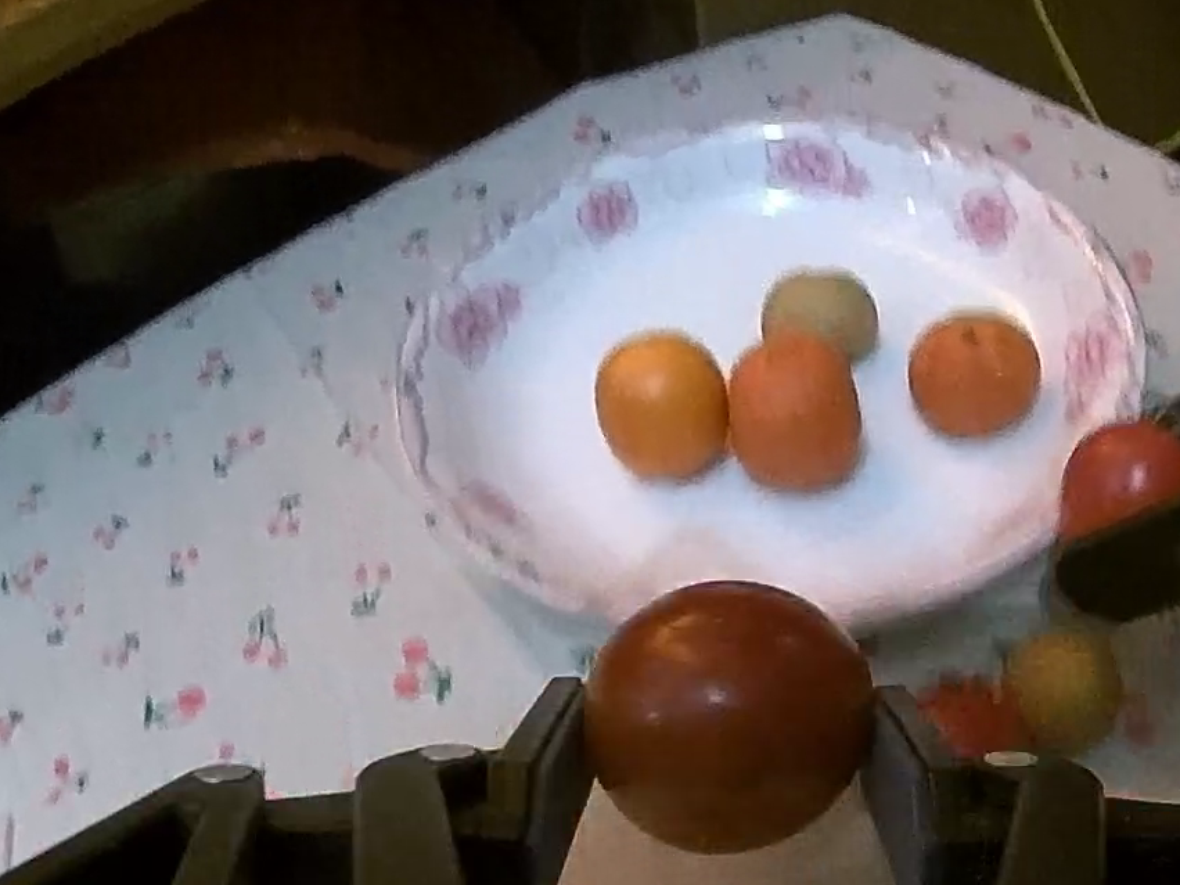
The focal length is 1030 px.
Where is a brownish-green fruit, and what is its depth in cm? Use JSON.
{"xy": [821, 316], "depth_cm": 25.4}
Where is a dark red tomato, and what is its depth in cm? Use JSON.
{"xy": [729, 736], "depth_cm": 12.7}
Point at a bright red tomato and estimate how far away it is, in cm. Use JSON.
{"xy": [1126, 474], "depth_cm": 17.1}
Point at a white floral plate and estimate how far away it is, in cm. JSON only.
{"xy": [995, 226], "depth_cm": 27.6}
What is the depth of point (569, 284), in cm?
29.1
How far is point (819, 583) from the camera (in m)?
0.224
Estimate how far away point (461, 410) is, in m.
0.250
